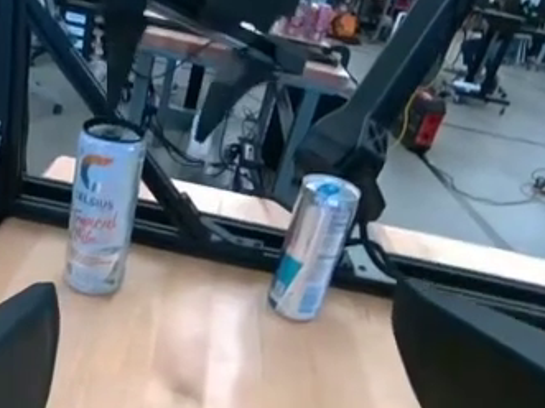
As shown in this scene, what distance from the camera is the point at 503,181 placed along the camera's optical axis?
375.5 centimetres

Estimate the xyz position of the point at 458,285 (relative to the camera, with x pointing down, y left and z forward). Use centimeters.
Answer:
(9.4, -20.8, 66.2)

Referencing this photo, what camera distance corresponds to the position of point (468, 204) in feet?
10.810

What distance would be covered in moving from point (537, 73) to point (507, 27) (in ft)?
2.828

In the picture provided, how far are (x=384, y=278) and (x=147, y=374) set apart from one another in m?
0.302

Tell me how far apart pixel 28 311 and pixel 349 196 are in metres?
0.425

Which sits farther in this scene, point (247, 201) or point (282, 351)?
point (247, 201)

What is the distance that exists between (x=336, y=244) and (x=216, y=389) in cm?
17.1

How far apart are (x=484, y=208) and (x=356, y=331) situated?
9.774 feet

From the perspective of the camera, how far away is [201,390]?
1.348 ft

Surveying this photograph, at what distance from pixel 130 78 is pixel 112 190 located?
0.319 feet

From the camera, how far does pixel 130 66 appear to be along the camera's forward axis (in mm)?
373

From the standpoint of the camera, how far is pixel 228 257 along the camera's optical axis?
23.03 inches

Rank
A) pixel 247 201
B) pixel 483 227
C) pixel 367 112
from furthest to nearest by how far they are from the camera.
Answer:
pixel 483 227 > pixel 247 201 > pixel 367 112

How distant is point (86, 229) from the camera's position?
17.32 inches

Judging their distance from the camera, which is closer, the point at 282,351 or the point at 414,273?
the point at 282,351

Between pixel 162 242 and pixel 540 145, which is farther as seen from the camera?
pixel 540 145

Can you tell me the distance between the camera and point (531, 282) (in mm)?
712

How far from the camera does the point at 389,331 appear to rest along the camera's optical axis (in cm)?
55.9

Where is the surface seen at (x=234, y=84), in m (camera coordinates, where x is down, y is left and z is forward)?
(-0.094, 0.031, 0.424)

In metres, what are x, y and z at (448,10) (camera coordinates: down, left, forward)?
(-0.180, -0.160, 0.541)

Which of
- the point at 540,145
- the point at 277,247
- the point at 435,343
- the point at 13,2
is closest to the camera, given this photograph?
the point at 435,343

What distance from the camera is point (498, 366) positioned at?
0.083 m
